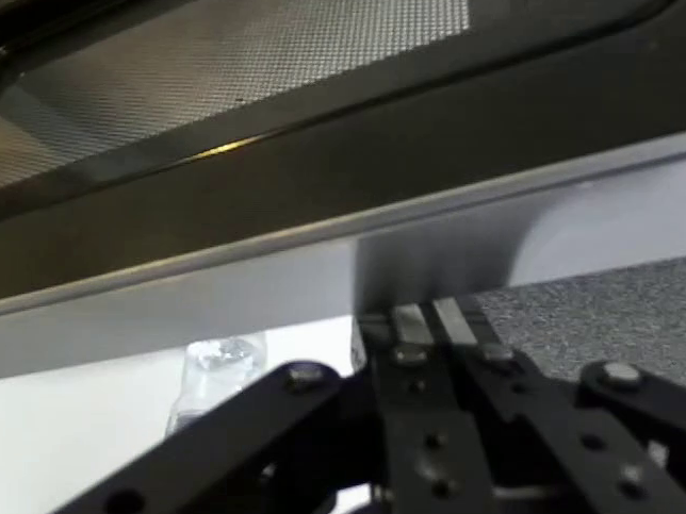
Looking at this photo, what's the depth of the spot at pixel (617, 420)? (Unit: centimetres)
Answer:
12.1 centimetres
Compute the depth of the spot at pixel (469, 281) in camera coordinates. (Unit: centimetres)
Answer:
14.7 centimetres
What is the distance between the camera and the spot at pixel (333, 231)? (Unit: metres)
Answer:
0.138 metres
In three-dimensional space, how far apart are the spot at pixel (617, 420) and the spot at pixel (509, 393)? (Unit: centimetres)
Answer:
1.6 centimetres
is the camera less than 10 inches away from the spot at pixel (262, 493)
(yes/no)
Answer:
yes
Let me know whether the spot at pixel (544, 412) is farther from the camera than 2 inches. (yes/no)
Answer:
yes
